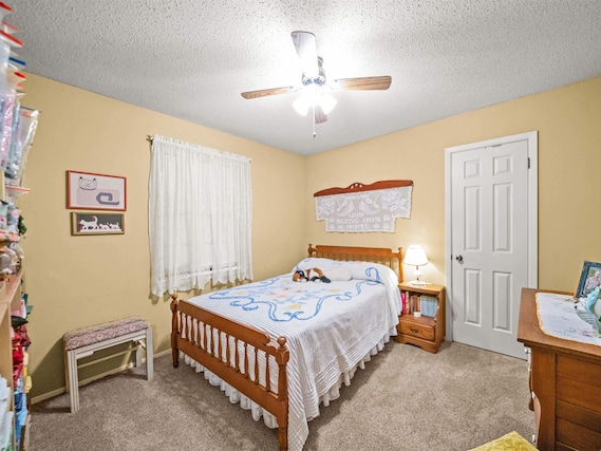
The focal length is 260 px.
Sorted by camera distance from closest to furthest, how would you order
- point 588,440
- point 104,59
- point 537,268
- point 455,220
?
point 588,440, point 104,59, point 537,268, point 455,220

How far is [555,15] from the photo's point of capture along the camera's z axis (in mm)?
1469

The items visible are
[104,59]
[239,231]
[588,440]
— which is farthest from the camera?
[239,231]

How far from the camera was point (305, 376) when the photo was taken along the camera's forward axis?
1731mm

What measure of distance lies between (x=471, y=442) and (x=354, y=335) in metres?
1.00

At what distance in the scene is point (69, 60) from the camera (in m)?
2.03

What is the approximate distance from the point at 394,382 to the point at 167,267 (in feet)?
8.36

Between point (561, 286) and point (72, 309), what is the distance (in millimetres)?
4422

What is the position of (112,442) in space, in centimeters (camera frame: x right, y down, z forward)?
(-121, 141, 177)

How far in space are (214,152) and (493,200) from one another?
321 centimetres

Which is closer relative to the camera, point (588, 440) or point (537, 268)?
point (588, 440)

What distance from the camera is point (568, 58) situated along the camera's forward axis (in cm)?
185

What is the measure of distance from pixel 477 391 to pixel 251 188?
3290mm

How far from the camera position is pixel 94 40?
71.4 inches

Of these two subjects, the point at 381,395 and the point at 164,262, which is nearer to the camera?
the point at 381,395

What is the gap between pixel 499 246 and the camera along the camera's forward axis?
2.61 metres

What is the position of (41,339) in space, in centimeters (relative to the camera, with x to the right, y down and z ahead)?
(-210, 93, 226)

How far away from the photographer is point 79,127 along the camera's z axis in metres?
2.44

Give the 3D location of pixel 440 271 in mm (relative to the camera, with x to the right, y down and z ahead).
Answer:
(1697, 559, 3037)

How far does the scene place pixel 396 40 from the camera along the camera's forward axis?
67.4 inches

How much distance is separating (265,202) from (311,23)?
2.56 meters

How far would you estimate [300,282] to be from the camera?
10.7ft

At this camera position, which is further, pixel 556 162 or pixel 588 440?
pixel 556 162
